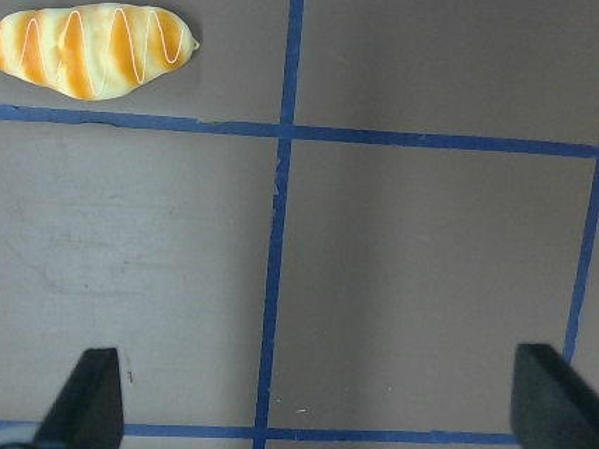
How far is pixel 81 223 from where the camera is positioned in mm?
472

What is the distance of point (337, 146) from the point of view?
0.480 m

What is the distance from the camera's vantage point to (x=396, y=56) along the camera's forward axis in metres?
0.469

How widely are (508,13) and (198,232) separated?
27.5 centimetres

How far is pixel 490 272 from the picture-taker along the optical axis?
51.5cm

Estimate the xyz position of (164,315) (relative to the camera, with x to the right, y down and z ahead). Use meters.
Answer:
(-0.103, 0.069, 0.496)

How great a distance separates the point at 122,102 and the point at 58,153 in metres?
0.059

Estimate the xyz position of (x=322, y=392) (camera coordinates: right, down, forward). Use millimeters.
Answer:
(18, 133, 525)

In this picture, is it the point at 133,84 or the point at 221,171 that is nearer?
the point at 133,84

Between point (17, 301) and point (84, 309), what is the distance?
4.9cm

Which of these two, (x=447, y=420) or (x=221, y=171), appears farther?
(x=447, y=420)

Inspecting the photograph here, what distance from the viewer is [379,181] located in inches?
19.26

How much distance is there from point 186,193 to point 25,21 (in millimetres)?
158

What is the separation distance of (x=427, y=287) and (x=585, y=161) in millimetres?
152

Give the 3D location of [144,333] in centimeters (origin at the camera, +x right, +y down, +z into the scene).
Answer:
(-11.8, 8.3, 49.8)

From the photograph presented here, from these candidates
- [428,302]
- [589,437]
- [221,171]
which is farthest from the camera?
[428,302]

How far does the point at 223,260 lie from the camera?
491 millimetres

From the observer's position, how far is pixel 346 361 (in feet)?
1.709

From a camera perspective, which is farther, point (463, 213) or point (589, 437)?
point (463, 213)

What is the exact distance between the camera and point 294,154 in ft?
1.567

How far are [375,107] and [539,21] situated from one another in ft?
0.433

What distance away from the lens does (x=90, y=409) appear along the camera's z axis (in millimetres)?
118

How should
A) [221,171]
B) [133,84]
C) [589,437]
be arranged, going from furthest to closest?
[221,171], [133,84], [589,437]
